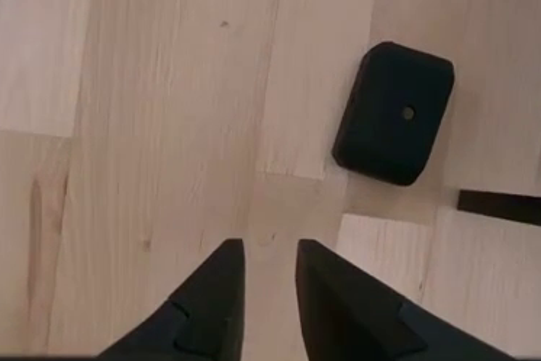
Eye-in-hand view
The width across the small black block at [392, 112] works out to 4.3 cm.
The actual length of the small black block at [392, 112] is close to 6.3 cm.
